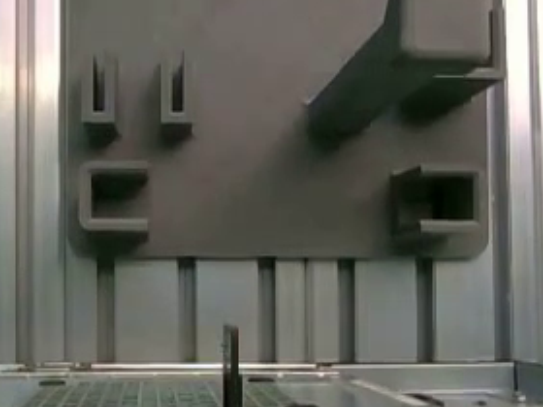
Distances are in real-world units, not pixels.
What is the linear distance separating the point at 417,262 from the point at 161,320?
13.1cm

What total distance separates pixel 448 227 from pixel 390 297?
0.054 meters

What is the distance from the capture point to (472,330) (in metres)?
0.393

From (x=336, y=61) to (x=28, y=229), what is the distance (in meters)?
0.171

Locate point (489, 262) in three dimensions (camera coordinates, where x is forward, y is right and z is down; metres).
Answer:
(0.399, 0.108, 0.030)

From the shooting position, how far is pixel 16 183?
362mm

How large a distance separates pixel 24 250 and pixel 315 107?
6.05 inches

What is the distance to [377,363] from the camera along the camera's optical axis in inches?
14.91

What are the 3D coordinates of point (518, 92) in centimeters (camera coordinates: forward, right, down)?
(41.2, 12.4, -5.6)

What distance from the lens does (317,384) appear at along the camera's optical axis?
0.946 feet

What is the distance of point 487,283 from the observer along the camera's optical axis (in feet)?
1.302

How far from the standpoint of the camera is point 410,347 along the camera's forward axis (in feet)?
1.266

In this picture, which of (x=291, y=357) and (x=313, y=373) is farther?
(x=291, y=357)

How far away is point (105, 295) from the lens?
36.4 cm

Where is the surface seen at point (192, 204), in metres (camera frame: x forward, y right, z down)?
(0.372, -0.038, 0.001)

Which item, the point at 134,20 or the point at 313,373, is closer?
the point at 313,373

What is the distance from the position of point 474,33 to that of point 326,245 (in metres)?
0.151

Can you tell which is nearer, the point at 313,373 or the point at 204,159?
the point at 313,373

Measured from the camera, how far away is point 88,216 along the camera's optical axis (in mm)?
327

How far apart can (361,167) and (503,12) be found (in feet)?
0.332

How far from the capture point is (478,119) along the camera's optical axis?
15.85 inches
